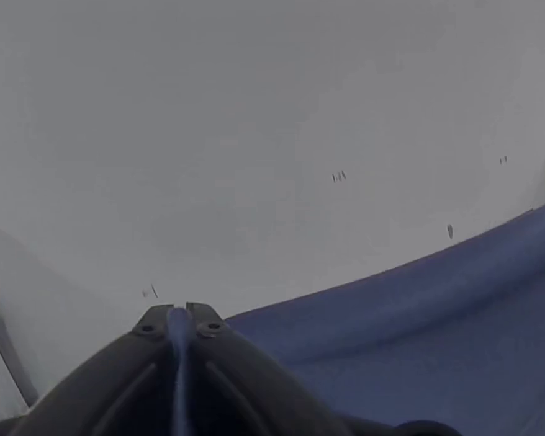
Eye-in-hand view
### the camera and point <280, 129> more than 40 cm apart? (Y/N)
Y

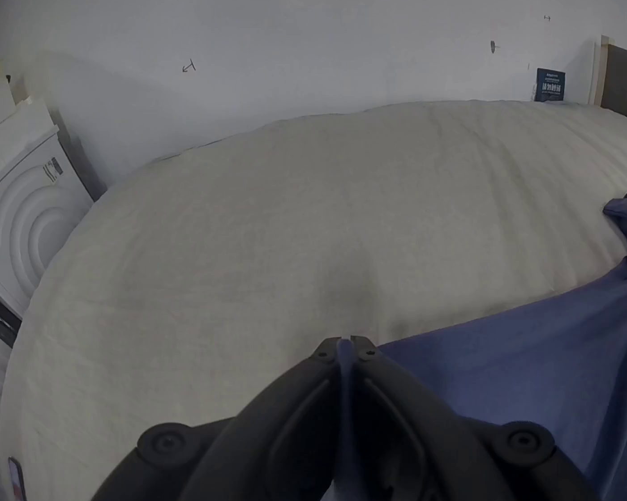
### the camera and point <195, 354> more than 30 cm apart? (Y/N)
N

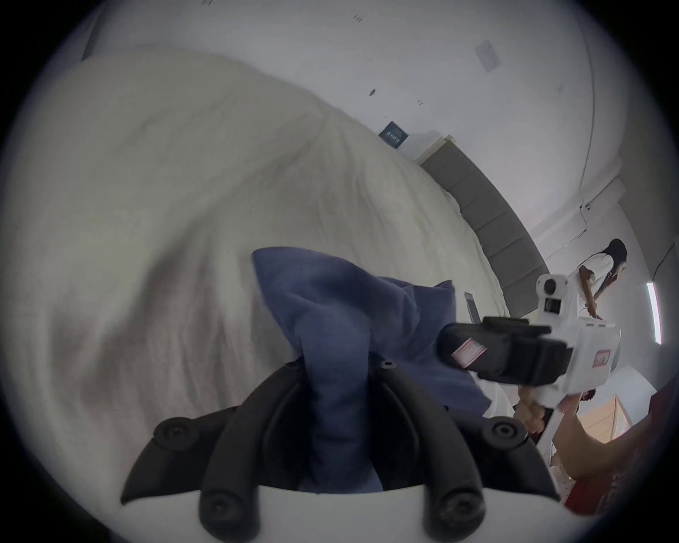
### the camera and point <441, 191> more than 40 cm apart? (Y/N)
Y

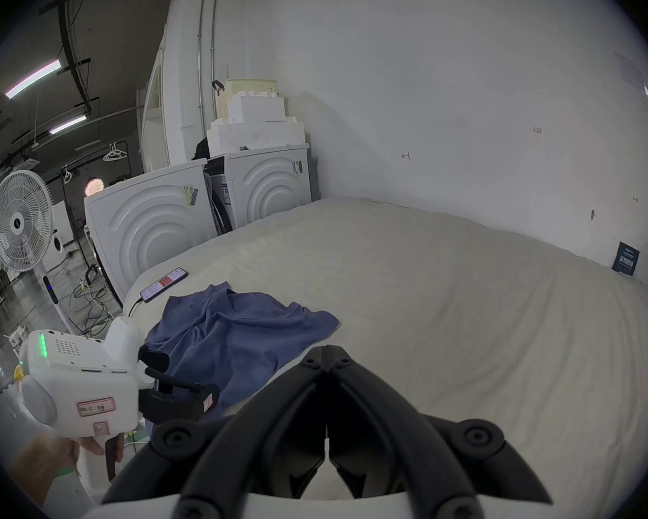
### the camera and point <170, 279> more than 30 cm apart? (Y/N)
Y

